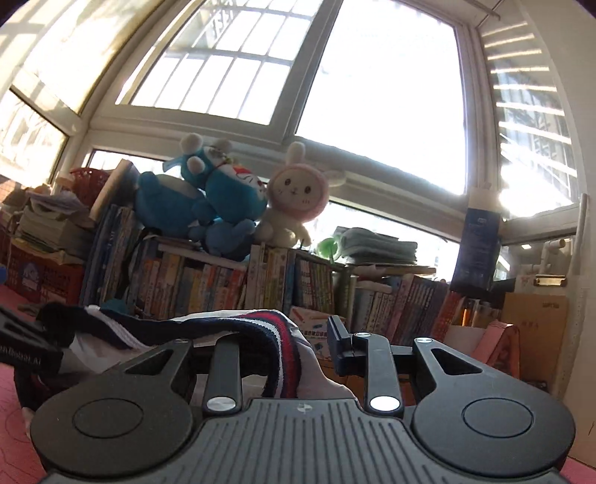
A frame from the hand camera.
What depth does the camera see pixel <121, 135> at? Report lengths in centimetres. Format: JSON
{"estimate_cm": 71.6}
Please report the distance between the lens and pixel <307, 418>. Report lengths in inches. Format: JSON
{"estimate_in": 2.1}
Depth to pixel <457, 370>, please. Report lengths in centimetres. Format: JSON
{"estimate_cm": 7.1}
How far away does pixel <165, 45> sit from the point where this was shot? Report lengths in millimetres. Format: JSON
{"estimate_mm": 793}
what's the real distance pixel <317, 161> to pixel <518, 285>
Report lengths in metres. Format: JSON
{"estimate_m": 0.646}
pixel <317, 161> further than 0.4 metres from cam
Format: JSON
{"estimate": true}
